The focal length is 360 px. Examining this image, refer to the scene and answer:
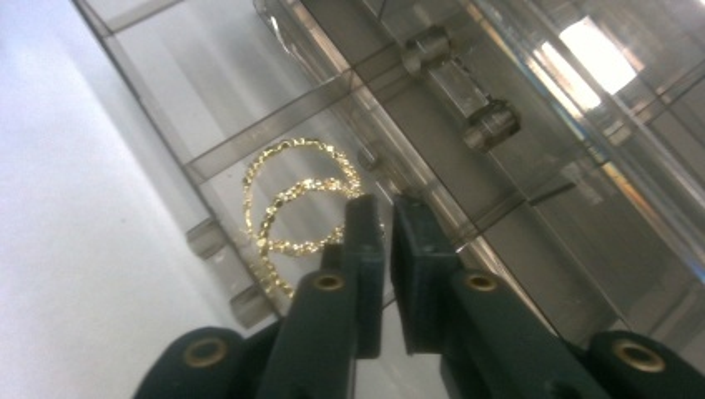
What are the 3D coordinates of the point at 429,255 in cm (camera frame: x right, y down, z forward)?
(1.6, 1.1, 7.2)

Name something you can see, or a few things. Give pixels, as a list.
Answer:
- gold chain (296,195)

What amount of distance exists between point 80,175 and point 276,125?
0.088m

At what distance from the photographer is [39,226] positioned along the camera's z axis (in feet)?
0.485

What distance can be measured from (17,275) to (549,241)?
226 millimetres

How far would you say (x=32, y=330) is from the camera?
5.42 inches

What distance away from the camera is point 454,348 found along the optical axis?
0.067m

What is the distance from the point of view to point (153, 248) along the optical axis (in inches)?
6.00

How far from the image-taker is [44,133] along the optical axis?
15.8 centimetres

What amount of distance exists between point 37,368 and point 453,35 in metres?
0.183

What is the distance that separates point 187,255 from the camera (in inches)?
6.05

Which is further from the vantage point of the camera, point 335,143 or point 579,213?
point 335,143

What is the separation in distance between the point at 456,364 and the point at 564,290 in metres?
0.123

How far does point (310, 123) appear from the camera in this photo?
176 millimetres

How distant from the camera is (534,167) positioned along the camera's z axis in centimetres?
9.2

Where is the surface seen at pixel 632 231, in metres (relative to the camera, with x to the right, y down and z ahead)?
(0.062, 0.007, 0.079)

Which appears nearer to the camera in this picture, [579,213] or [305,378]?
[305,378]

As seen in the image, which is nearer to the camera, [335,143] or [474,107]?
[474,107]
